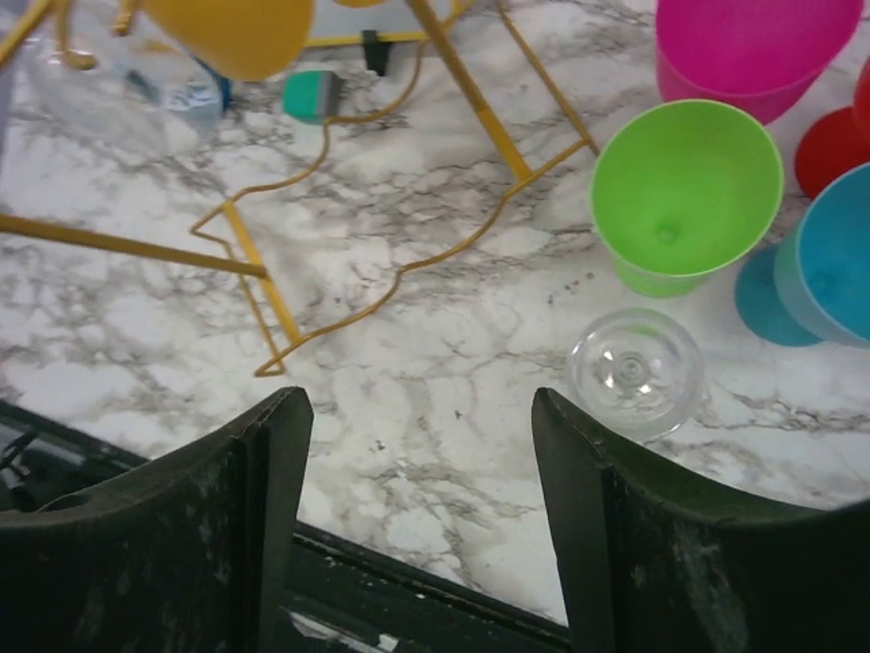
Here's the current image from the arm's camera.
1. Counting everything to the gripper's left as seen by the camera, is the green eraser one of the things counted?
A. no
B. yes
B
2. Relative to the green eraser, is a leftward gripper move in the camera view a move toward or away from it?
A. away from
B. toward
B
